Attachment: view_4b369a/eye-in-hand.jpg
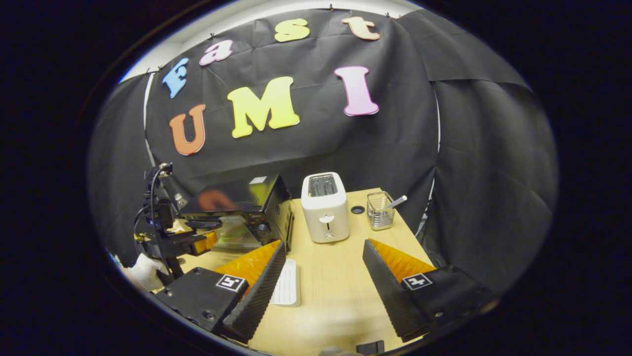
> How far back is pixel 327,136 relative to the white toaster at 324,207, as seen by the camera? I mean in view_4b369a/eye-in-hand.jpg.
about 30.3 cm
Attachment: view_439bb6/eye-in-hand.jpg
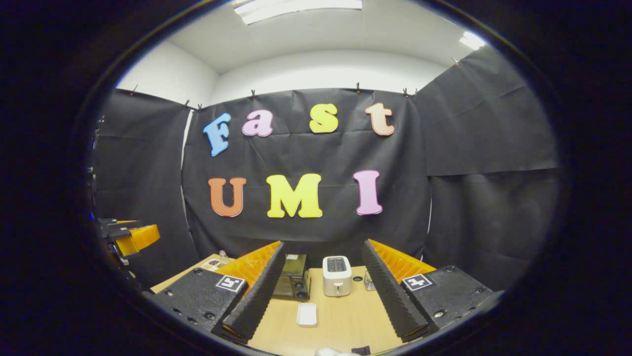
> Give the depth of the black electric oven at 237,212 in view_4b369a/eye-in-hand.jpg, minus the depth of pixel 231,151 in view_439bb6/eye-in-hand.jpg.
-65.3 cm
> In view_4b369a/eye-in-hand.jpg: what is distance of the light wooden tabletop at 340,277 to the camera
about 31.8 cm
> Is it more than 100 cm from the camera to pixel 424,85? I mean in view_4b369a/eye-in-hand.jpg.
nope
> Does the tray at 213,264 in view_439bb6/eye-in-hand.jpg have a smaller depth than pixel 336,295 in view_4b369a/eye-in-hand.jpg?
nope
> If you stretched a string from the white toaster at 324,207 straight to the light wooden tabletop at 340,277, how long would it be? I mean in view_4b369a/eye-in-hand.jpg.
about 20.3 cm
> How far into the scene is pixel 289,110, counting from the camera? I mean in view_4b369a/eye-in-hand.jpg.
about 65.2 cm
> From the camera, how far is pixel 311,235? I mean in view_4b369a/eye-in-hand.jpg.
about 43.4 cm
